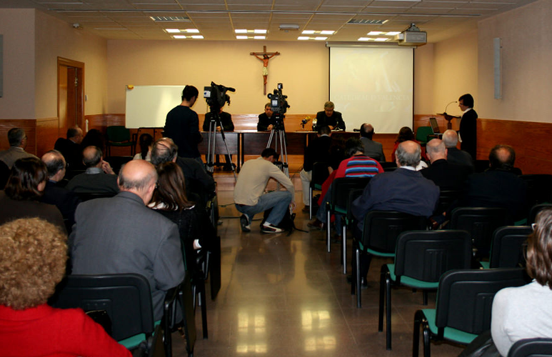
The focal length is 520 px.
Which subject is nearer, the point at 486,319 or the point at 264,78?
the point at 486,319

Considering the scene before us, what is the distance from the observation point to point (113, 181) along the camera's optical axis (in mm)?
4367

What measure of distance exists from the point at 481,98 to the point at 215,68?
6290 mm

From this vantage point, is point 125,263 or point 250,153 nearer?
point 125,263

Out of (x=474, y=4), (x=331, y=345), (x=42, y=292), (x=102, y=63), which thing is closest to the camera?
(x=42, y=292)

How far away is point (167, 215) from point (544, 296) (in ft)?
7.01

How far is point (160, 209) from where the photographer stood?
3190mm

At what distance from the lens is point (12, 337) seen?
1.43 meters

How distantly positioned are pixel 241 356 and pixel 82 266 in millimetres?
1238

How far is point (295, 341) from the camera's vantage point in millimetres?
3359

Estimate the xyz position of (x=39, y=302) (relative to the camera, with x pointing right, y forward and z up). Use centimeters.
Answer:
(-65, 144, -34)

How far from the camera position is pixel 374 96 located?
1284 cm

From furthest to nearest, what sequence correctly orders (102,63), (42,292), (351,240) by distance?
(102,63)
(351,240)
(42,292)

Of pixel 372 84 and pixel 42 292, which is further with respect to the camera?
pixel 372 84

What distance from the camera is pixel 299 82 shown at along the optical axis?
519 inches

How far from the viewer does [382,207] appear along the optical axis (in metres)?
3.82

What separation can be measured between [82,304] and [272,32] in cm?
991

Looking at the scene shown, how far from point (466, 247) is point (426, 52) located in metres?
11.6

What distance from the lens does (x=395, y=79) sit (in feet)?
42.2

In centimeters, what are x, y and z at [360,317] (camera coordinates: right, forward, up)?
(61, 376, -100)

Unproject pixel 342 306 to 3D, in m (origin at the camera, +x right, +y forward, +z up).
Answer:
(0.50, 3.98, -0.97)

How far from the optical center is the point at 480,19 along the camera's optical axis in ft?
31.9

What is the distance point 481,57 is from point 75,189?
27.4 ft
